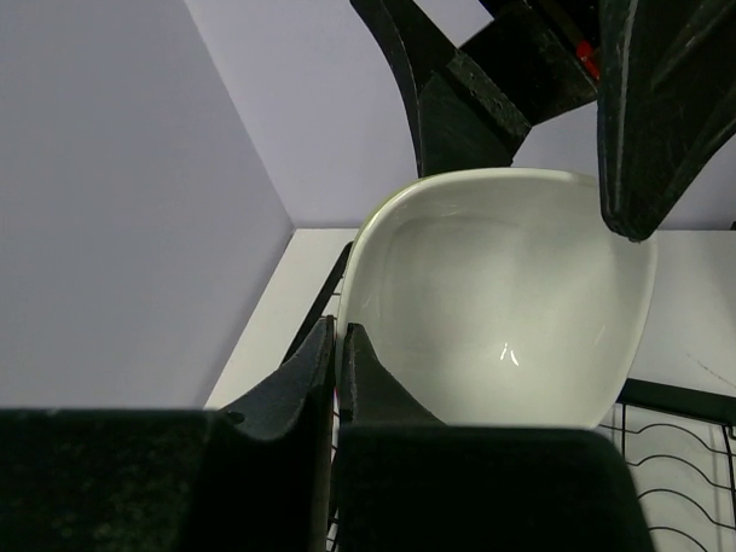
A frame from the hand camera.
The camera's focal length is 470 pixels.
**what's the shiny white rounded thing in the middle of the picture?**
a white bowl

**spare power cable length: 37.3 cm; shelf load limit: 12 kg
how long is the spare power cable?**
the spare power cable is 37.3 cm long.

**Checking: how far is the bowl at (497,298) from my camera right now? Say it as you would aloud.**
eighteen centimetres

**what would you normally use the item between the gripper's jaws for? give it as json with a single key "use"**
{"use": "holding or serving food"}

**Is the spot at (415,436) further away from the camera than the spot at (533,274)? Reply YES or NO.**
NO

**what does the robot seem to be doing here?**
handling a bowl at a wire rack

